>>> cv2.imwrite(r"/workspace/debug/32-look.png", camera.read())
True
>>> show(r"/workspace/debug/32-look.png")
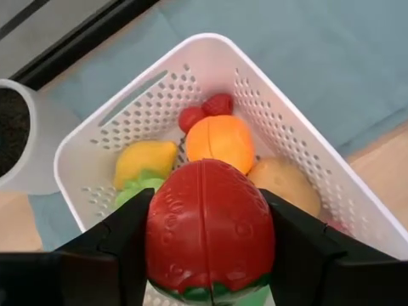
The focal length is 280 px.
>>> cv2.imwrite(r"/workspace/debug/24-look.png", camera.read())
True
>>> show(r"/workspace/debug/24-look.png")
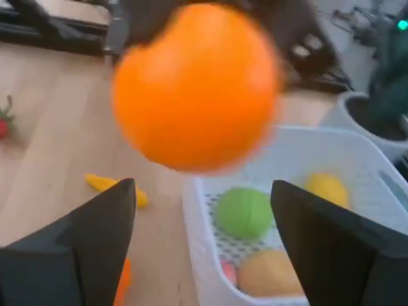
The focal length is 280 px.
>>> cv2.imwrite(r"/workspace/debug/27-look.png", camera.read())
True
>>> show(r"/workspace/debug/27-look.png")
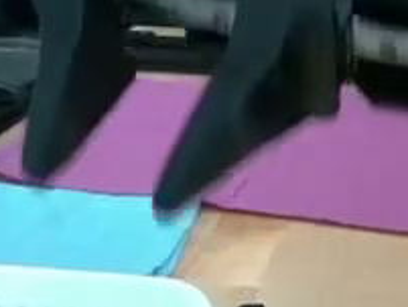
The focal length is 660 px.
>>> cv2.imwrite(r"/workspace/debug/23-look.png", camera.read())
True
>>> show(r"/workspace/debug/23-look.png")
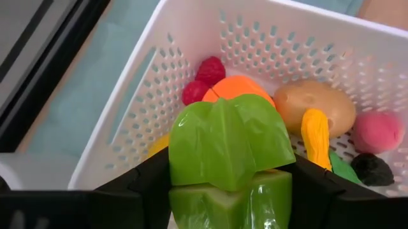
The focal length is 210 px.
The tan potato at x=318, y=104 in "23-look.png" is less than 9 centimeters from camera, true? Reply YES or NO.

NO

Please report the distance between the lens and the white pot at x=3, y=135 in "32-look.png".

20.6 centimeters

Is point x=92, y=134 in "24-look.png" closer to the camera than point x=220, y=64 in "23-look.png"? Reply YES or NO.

NO

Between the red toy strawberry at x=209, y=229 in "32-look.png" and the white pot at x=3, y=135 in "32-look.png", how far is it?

21.3 centimeters

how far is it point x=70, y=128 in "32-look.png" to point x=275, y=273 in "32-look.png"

23.1 centimeters

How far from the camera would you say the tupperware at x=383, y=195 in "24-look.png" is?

28.4 centimeters

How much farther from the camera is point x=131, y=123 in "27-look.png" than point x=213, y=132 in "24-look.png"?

55.7 centimeters

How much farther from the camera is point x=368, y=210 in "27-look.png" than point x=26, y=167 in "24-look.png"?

18.7 centimeters

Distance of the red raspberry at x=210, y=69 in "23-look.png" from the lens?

17.5 centimeters

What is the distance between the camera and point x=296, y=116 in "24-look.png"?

44.7 centimeters

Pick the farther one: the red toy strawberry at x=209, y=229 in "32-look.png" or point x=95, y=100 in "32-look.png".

Point x=95, y=100 in "32-look.png"

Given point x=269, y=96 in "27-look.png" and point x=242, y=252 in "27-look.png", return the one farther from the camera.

Point x=242, y=252 in "27-look.png"

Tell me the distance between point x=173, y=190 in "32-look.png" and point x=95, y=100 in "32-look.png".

23.4 centimeters

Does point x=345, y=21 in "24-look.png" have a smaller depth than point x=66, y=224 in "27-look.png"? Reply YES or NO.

NO

